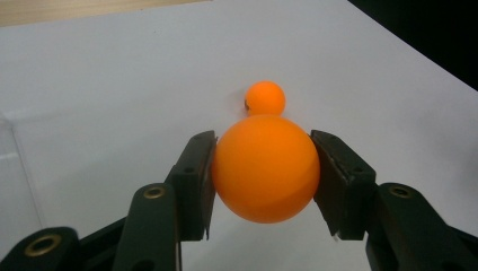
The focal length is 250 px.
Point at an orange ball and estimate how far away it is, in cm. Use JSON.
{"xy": [264, 102], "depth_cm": 22.4}
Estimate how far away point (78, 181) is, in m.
0.176
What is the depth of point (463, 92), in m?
0.391
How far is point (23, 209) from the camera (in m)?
0.159
